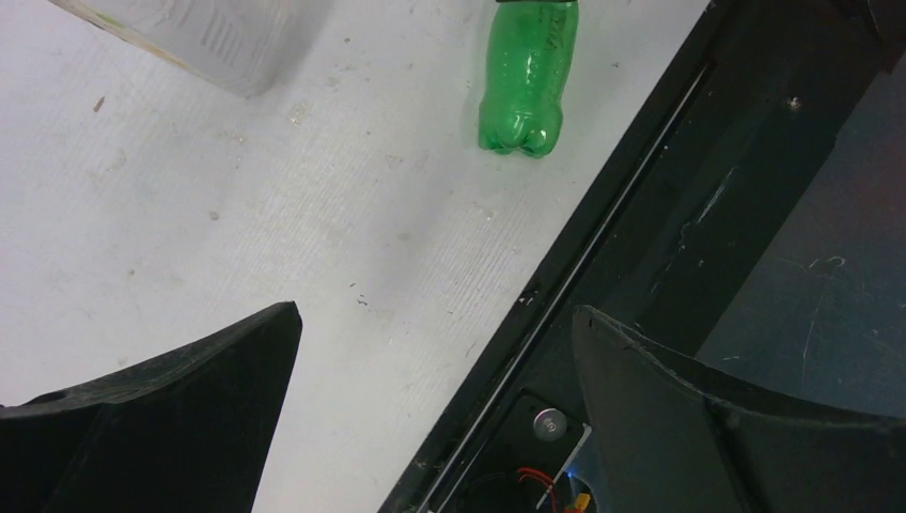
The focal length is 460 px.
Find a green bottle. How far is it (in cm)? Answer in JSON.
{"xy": [533, 29], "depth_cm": 30.5}
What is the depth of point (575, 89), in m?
0.37
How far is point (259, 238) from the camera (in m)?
0.36
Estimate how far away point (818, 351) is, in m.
0.43
